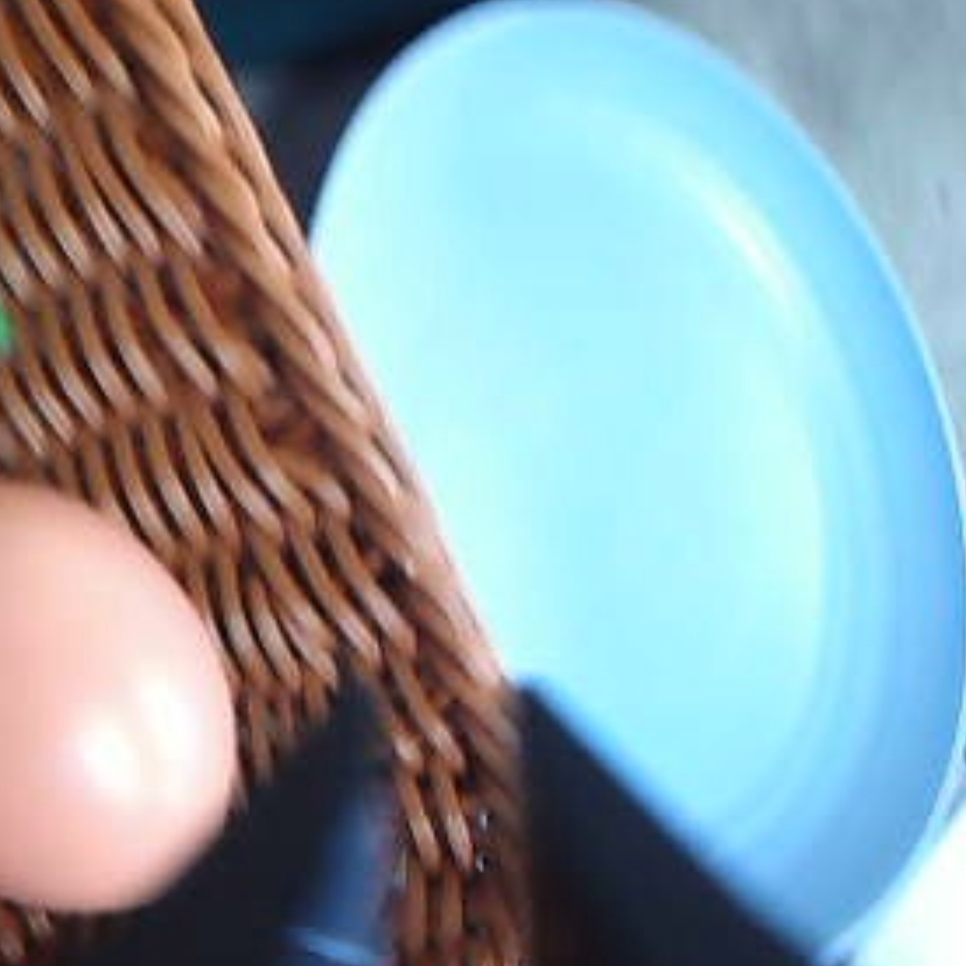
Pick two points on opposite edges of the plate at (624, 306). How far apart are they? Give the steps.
Physical size: about 20.8 cm
Edge pixels: (486, 6), (889, 884)
Apparent size = sqrt((889 - 486)^2 + (884 - 6)^2) = 966 px
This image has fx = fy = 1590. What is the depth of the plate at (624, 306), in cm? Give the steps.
Depth = focal length * physical size / apparent size = 1590 * 20.8 / 966 = 34.2 cm
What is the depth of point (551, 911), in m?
0.097
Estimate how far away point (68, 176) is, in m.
0.221
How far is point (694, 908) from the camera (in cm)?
8.8
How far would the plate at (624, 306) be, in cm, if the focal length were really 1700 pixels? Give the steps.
Depth = focal length * physical size / apparent size = 1700 * 20.8 / 966 = 36.6 cm
